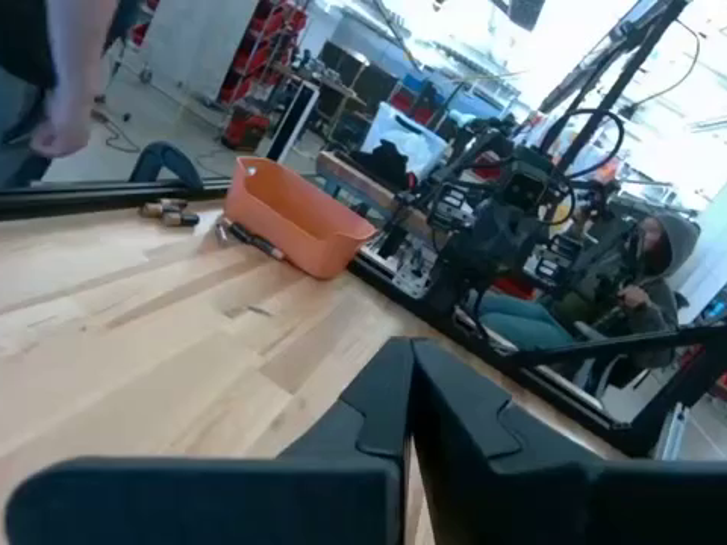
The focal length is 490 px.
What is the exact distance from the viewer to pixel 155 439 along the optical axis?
29.7 centimetres

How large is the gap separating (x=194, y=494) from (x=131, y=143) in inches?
152.36

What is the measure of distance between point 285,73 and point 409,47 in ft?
3.746

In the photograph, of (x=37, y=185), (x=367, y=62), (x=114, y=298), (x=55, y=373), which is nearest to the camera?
(x=55, y=373)

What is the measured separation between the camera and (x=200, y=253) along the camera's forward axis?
544mm

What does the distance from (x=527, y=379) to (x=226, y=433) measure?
539 millimetres

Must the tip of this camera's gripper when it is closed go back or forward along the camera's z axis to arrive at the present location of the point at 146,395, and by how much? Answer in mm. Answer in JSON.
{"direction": "forward", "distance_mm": 214}

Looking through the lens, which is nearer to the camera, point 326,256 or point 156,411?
point 156,411

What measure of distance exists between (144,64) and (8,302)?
16.666ft

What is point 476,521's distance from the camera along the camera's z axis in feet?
0.205

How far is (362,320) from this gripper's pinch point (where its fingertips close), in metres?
0.525

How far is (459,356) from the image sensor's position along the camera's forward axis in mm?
714

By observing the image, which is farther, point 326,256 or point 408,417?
point 326,256

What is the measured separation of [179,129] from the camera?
14.316 feet

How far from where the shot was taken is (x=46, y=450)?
25.4cm

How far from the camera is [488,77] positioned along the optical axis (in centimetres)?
413.6

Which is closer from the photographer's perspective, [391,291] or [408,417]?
[408,417]

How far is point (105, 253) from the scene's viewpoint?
0.441m

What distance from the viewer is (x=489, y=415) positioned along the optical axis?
0.069m

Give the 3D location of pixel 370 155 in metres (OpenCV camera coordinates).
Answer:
(0.028, -0.472, 1.982)

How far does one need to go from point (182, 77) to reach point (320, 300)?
4651 millimetres

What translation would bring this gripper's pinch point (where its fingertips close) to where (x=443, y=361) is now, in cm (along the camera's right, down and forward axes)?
(0.3, -0.4, -1.8)

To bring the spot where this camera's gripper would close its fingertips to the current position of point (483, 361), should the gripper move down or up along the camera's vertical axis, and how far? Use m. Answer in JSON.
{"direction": "down", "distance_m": 0.116}

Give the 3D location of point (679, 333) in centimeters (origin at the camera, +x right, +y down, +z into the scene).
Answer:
(44.4, 8.6, 67.9)

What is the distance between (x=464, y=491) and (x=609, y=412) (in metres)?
0.845

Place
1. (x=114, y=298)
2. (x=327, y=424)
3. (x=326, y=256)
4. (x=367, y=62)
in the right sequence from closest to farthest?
(x=327, y=424) < (x=114, y=298) < (x=326, y=256) < (x=367, y=62)

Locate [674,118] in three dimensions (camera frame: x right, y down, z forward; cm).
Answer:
(272.4, -134.5, 423.4)
